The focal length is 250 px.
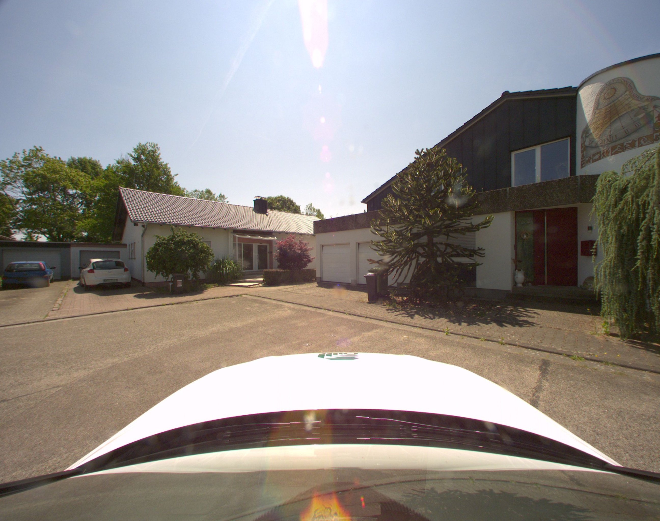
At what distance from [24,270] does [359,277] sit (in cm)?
1796

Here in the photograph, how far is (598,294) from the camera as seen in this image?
4.37 meters

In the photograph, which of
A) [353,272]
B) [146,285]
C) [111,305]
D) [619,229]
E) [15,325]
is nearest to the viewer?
[619,229]

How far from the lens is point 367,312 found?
6.82 metres

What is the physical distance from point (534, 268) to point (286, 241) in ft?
42.8

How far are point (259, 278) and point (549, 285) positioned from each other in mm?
14114

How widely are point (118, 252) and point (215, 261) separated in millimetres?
11429

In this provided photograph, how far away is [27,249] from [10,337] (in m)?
18.1

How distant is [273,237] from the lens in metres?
19.1

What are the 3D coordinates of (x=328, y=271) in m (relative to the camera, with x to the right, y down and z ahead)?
(-0.36, 0.72, 14.26)

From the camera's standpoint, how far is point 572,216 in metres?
7.86

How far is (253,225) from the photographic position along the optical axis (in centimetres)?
1837

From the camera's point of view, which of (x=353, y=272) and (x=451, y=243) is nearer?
(x=451, y=243)

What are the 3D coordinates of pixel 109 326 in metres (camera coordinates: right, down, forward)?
(-5.39, 1.59, 5.91)

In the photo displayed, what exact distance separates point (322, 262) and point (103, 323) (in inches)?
389

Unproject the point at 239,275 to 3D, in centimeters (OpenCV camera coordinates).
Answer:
(-589, 102, 1534)

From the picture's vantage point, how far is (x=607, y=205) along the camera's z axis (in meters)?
4.46

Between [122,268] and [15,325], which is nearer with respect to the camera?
[15,325]

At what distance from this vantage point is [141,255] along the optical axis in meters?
13.6

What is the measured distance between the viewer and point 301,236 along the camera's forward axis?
21375mm

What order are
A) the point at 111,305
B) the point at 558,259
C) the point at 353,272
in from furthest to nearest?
the point at 353,272 → the point at 111,305 → the point at 558,259

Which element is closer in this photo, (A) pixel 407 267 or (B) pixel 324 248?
(A) pixel 407 267

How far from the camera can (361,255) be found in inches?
493
